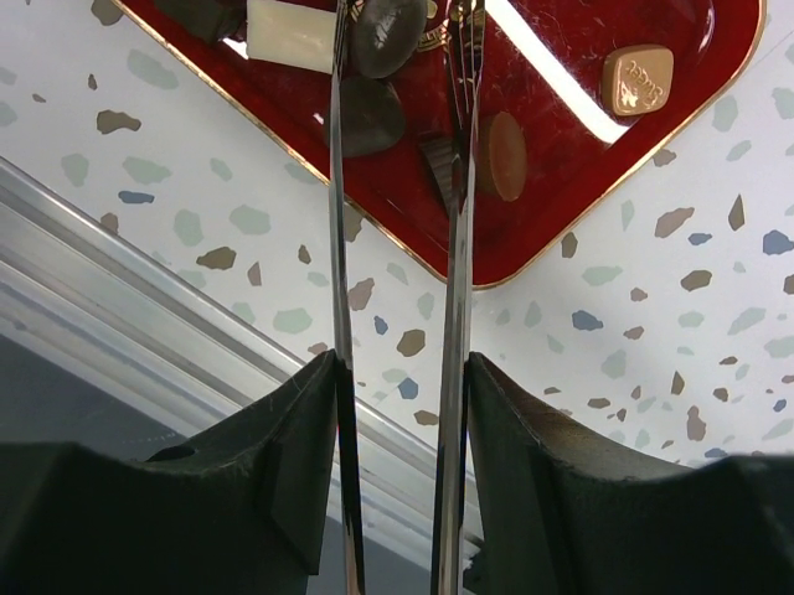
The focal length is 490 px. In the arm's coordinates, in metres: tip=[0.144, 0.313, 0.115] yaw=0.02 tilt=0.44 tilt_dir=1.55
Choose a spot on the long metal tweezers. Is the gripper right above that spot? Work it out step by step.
Long metal tweezers: at (343, 387)
Going straight down, the gripper lands at: (399, 251)
Error right in the image ≈ -0.018 m
Error up in the image ≈ -0.002 m
Image right, in the arm's axes = (cos(yaw), sin(yaw)) = (cos(0.02), sin(0.02)) = (1.000, 0.020)
Image up, in the arm's axes = (-sin(yaw), cos(yaw)) = (-0.020, 1.000)
Move = error right × image right + error up × image up = -0.018 × (1.000, 0.020) + (-0.002) × (-0.020, 1.000) = (-0.018, -0.002) m
Target = tip + move = (0.144, 0.313) + (-0.018, -0.002) = (0.126, 0.311) m
Length of the move = √((-0.018)² + (-0.002)²) = 0.018 m
Lined up (within 0.02 m)? 0.018 < 0.02, so yes
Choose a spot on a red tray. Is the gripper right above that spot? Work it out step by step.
Red tray: at (586, 149)
Going straight down, the gripper lands at: (399, 251)
Error right in the image ≈ 0.085 m
Error up in the image ≈ 0.050 m
Image right, in the arm's axes = (cos(yaw), sin(yaw)) = (cos(0.02), sin(0.02)) = (1.000, 0.020)
Image up, in the arm's axes = (-sin(yaw), cos(yaw)) = (-0.020, 1.000)
Move = error right × image right + error up × image up = 0.085 × (1.000, 0.020) + 0.050 × (-0.020, 1.000) = (0.084, 0.052) m
Target = tip + move = (0.144, 0.313) + (0.084, 0.052) = (0.228, 0.365) m
Length of the move = √(0.084² + 0.052²) = 0.099 m
Lined up (within 0.02 m)? 0.099 ≥ 0.02, so no
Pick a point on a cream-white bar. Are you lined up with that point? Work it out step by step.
Cream-white bar: at (288, 34)
Going straight down, the gripper lands at: (399, 251)
Error right in the image ≈ -0.042 m
Error up in the image ≈ 0.095 m
Image right, in the arm's axes = (cos(yaw), sin(yaw)) = (cos(0.02), sin(0.02)) = (1.000, 0.020)
Image up, in the arm's axes = (-sin(yaw), cos(yaw)) = (-0.020, 1.000)
Move = error right × image right + error up × image up = -0.042 × (1.000, 0.020) + 0.095 × (-0.020, 1.000) = (-0.044, 0.094) m
Target = tip + move = (0.144, 0.313) + (-0.044, 0.094) = (0.100, 0.407) m
Length of the move = √((-0.044)² + 0.094²) = 0.104 m
Lined up (within 0.02 m)? 0.104 ≥ 0.02, so no
